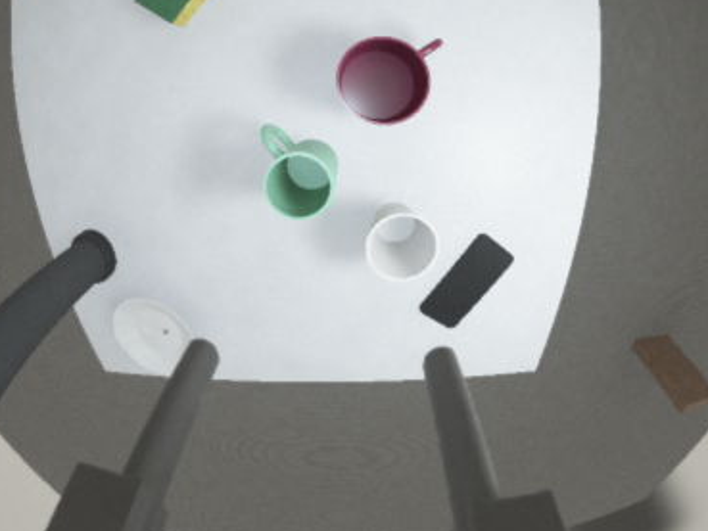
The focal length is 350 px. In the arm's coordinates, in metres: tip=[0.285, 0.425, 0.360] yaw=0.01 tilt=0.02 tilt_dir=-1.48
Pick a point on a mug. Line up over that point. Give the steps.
Mug: pixel (298, 175)
Going straight down, the gripper lands at: (341, 174)
Error right in the image ≈ -0.052 m
Error up in the image ≈ 0.001 m
Image right, in the arm's axes = (cos(yaw), sin(yaw)) = (cos(0.01), sin(0.01)) = (1.000, 0.010)
Image up, in the arm's axes = (-sin(yaw), cos(yaw)) = (-0.010, 1.000)
Move = error right × image right + error up × image up = -0.052 × (1.000, 0.010) + 0.001 × (-0.010, 1.000) = (-0.052, 0.000) m
Target = tip + move = (0.285, 0.425) + (-0.052, 0.000) = (0.233, 0.425) m
Length of the move = √((-0.052)² + 0.000²) = 0.052 m
Lined up before moving (within 0.02 m)? 0.052 ≥ 0.02, so no
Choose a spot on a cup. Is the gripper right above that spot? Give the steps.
Cup: pixel (401, 242)
Going straight down, the gripper lands at: (341, 174)
Error right in the image ≈ 0.079 m
Error up in the image ≈ -0.084 m
Image right, in the arm's axes = (cos(yaw), sin(yaw)) = (cos(0.01), sin(0.01)) = (1.000, 0.010)
Image up, in the arm's axes = (-sin(yaw), cos(yaw)) = (-0.010, 1.000)
Move = error right × image right + error up × image up = 0.079 × (1.000, 0.010) + (-0.084) × (-0.010, 1.000) = (0.080, -0.083) m
Target = tip + move = (0.285, 0.425) + (0.080, -0.083) = (0.365, 0.342) m
Length of the move = √(0.080² + (-0.083)²) = 0.115 m
Lined up (within 0.02 m)? 0.115 ≥ 0.02, so no
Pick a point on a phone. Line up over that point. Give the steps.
Phone: pixel (467, 280)
Going straight down, the gripper lands at: (341, 174)
Error right in the image ≈ 0.180 m
Error up in the image ≈ -0.137 m
Image right, in the arm's axes = (cos(yaw), sin(yaw)) = (cos(0.01), sin(0.01)) = (1.000, 0.010)
Image up, in the arm's axes = (-sin(yaw), cos(yaw)) = (-0.010, 1.000)
Move = error right × image right + error up × image up = 0.180 × (1.000, 0.010) + (-0.137) × (-0.010, 1.000) = (0.181, -0.135) m
Target = tip + move = (0.285, 0.425) + (0.181, -0.135) = (0.466, 0.290) m
Length of the move = √(0.181² + (-0.135)²) = 0.226 m
Lined up before moving (within 0.02 m)? 0.226 ≥ 0.02, so no
